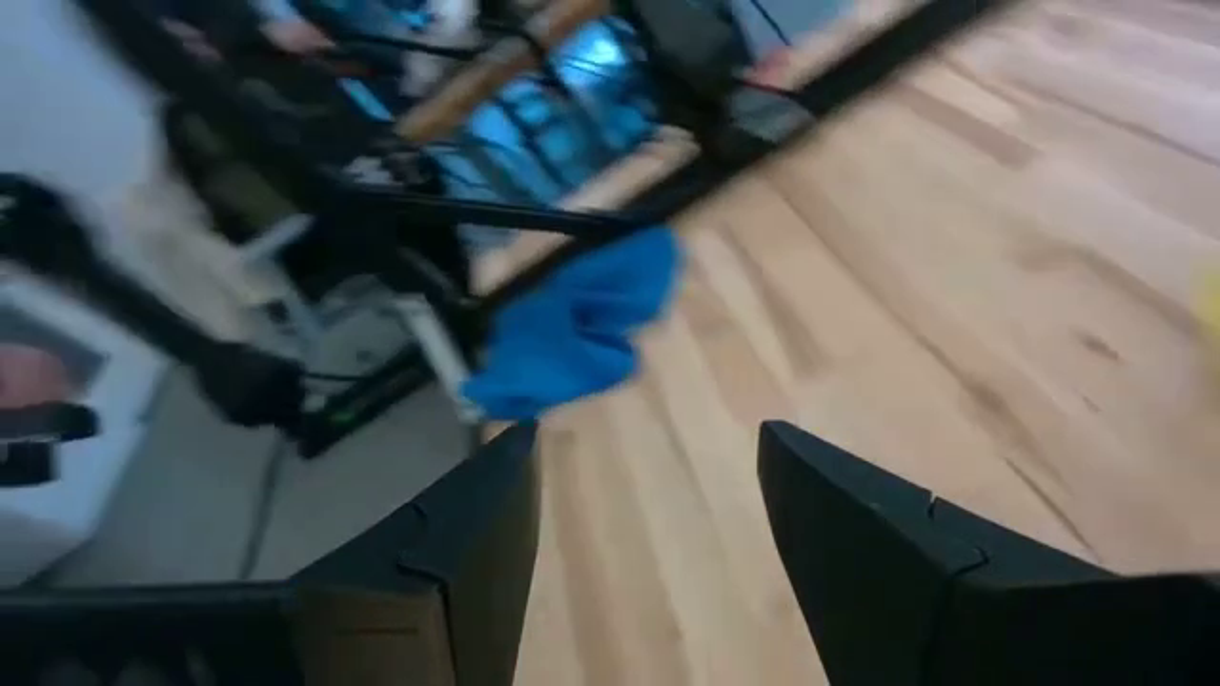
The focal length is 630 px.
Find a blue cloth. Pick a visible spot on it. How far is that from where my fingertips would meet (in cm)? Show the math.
Where the fingertips would meet: pixel (666, 448), depth ≈ 10.9 cm
Blue cloth: pixel (561, 353), depth ≈ 61.9 cm
Forward = object depth - fingertip depth = 61.9 - 10.9 = 51.0 cm
Right of the fingertips ≈ -5.5 cm
Down from the fingertips ≈ -0.7 cm
Total distance = √(forward² + right² + down²) = √(51.0² + (-5.5)² + (-0.7)²) = 51.3 cm
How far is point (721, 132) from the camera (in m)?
0.66
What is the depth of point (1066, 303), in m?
0.40
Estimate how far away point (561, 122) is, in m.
3.03
